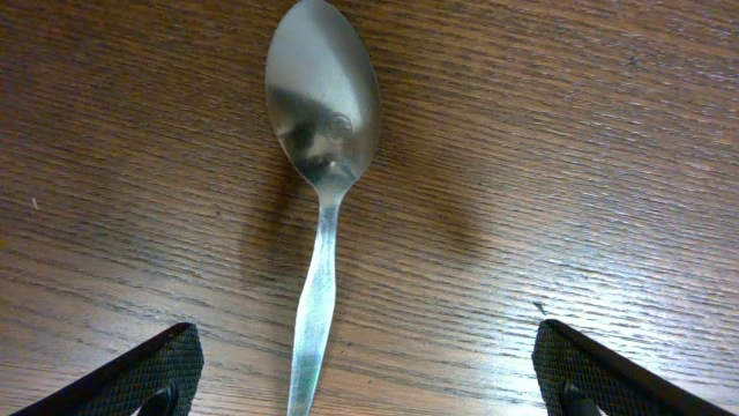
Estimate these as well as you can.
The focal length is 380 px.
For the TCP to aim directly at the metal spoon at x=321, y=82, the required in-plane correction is 11 millimetres to the left and 60 millimetres up.
